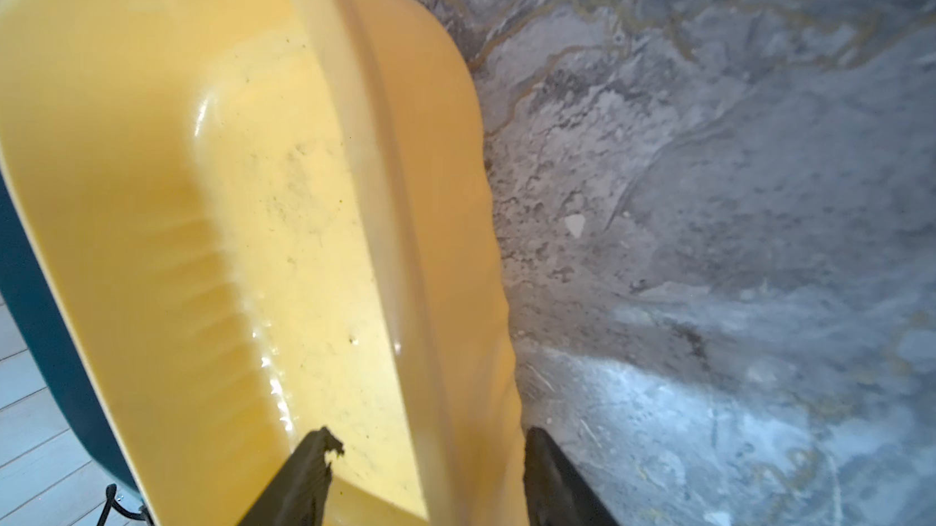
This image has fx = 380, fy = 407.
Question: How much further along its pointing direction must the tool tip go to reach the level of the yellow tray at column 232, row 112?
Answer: 3.5 inches ahead.

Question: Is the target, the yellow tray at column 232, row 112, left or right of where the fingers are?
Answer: Pretty sure it's left.

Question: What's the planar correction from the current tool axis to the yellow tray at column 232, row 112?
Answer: Move 3.1 inches left and 2.5 inches up.

